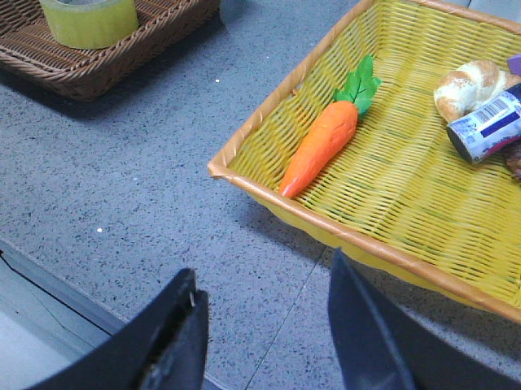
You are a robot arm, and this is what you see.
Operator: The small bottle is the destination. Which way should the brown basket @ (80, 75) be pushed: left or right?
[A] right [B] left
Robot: A
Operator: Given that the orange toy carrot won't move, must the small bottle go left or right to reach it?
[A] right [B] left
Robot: B
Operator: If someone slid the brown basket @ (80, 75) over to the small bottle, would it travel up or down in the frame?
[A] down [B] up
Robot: A
